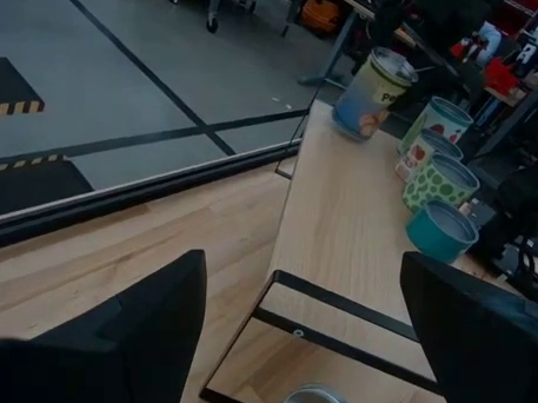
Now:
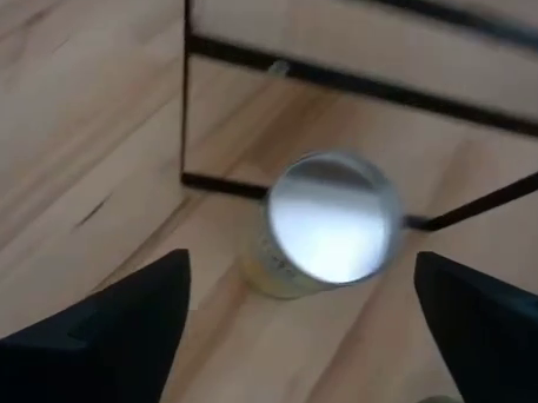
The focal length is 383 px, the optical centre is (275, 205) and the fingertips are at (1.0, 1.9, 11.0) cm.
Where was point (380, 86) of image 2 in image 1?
[353, 350]
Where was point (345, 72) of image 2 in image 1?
[333, 342]
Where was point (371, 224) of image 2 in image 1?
out of view
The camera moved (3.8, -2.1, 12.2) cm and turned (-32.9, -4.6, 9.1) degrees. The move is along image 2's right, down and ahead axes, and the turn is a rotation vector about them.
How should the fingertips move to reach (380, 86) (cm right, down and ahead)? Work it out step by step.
In image 1: (353, 350)
Lens distortion: small, but there's too little parallax to triangulate reliably
Depth: about 15.2 cm
Right of the camera = (x - centre x) * depth / focal length = (380 - 275) * 15.2 / 383 = 4.2 cm
Down from the camera = (y - centre y) * depth / focal length = (86 - 205) * 15.2 / 383 = -4.7 cm
From the fingertips = (right, down, depth) - fingertips = (4.2, -4.7, 15.2) - (1.0, 1.9, 11.0) = (3.2, -6.6, 4.2) cm
Would closing now pinch that exact spot? no
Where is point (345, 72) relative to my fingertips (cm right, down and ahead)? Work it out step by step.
In image 1: (333, 342)
Lens distortion: small
With the camera's turn undone = (333, 342) rotated by (32.9, 4.6, -9.1) degrees = (367, 103)
Disparity in y = 103 - 72 = 31 px
Pixels from centre = 103 - 205 = -102 px
Depth = (focal length * move down - pixels from centre * move ahead) / disparity = (383 * (-2.1) - (-102) * 12.2) / 31 = (-804.3 - (-1244.4)) / 31 = 440.1 / 31 = 14.2 cm
Right of the camera = (x - centre x) * depth / focal length = (345 - 275) * 14.2 / 383 = 2.6 cm
Down from the camera = (y - centre y) * depth / focal length = (72 - 205) * 14.2 / 383 = -4.9 cm
From the fingertips = (right, down, depth) - fingertips = (2.6, -4.9, 14.2) - (1.0, 1.9, 11.0) = (1.6, -6.8, 3.2) cm
Would closing now pinch that exact spot? no
